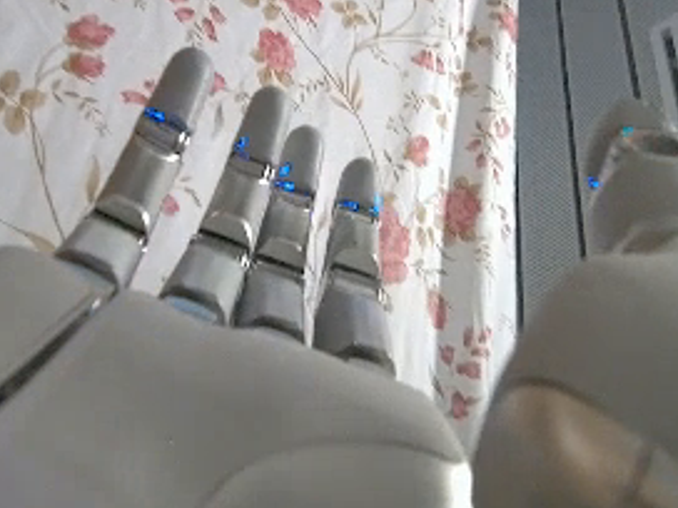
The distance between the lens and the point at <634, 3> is 1.76 meters.
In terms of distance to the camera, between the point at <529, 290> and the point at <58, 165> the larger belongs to the point at <529, 290>.
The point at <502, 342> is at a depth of 0.67 meters.
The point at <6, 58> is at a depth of 0.40 meters.
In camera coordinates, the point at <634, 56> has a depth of 1.69 meters.
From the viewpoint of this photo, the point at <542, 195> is 1.68 meters away.
